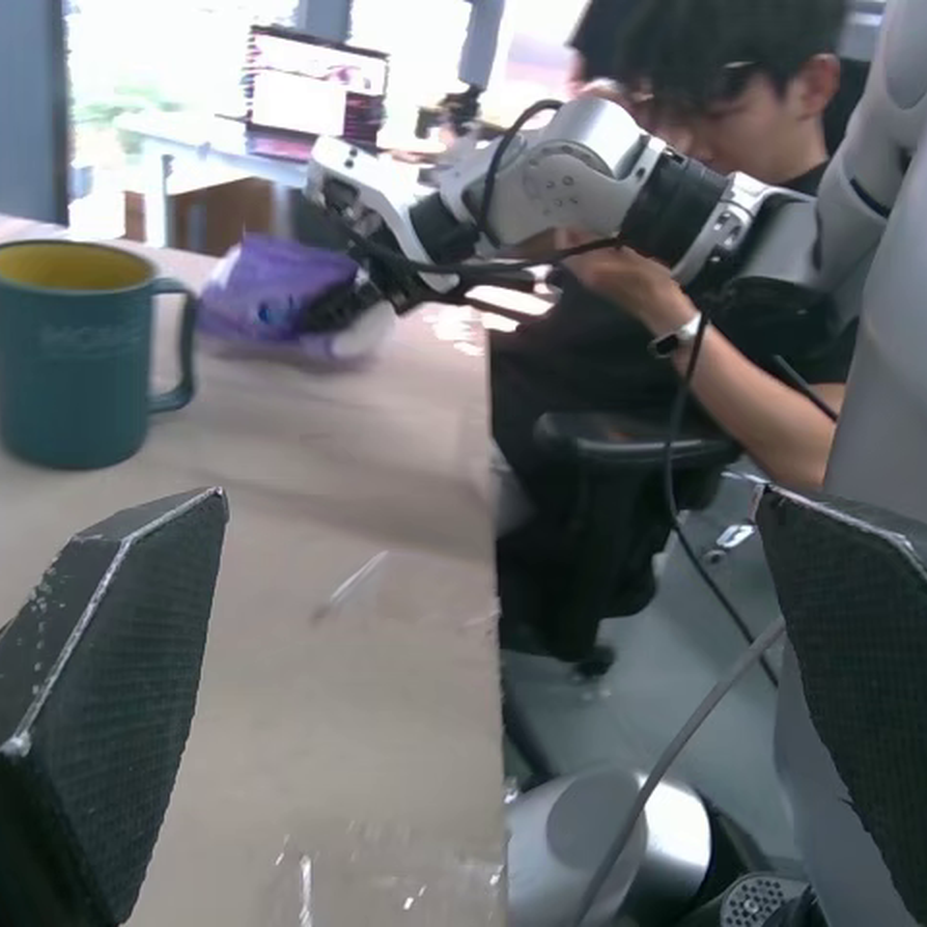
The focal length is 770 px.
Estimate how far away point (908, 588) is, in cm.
7.2
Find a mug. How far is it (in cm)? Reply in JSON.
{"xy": [43, 346], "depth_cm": 31.7}
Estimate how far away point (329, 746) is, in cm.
25.2
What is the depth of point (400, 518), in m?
0.378
